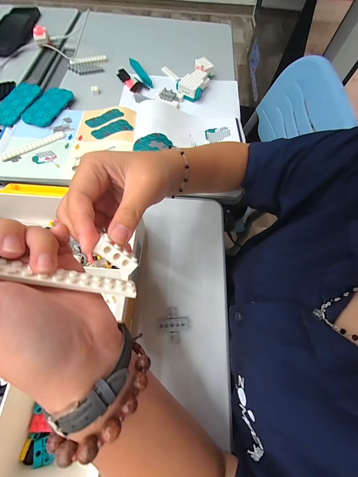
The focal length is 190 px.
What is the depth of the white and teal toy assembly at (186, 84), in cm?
48.7
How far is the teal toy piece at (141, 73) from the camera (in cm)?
51.0
